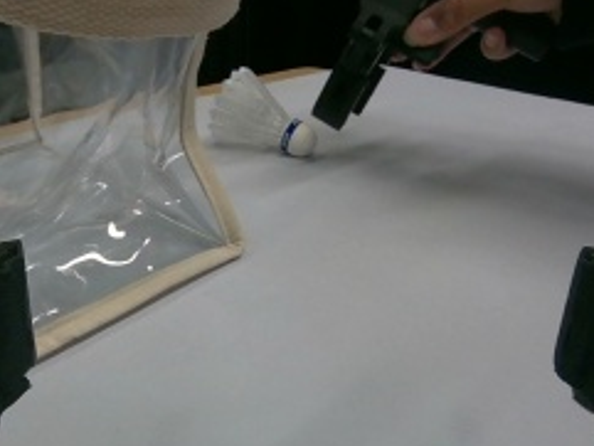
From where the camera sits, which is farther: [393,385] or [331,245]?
[331,245]

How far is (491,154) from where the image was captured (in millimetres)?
455

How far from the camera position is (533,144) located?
0.483 meters

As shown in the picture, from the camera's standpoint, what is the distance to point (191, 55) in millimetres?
252

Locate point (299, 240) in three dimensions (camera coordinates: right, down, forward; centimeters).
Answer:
(0.1, 1.0, 30.3)

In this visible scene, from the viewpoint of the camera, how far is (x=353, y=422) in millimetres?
188

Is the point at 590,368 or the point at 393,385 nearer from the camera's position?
the point at 590,368

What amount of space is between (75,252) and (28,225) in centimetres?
4.7

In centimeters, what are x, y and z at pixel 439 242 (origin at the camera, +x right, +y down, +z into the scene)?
(8.0, 1.2, 31.2)

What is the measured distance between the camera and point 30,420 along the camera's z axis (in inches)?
6.78

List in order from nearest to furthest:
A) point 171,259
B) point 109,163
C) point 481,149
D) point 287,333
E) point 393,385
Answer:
1. point 393,385
2. point 287,333
3. point 171,259
4. point 109,163
5. point 481,149

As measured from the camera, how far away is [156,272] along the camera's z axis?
250 mm

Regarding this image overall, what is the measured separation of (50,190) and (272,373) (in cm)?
21.4

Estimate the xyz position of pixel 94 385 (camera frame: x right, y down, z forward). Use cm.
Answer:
(-7.5, 6.0, 19.0)

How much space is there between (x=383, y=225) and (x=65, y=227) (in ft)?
0.610

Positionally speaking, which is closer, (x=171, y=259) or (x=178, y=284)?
(x=178, y=284)

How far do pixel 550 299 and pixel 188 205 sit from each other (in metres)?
0.193

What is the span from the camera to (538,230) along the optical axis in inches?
13.27

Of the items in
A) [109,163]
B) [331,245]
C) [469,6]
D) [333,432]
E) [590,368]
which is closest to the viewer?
[590,368]

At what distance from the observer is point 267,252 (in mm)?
287

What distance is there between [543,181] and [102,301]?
0.326 metres

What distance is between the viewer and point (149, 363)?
8.01 inches

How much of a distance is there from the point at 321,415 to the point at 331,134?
318mm
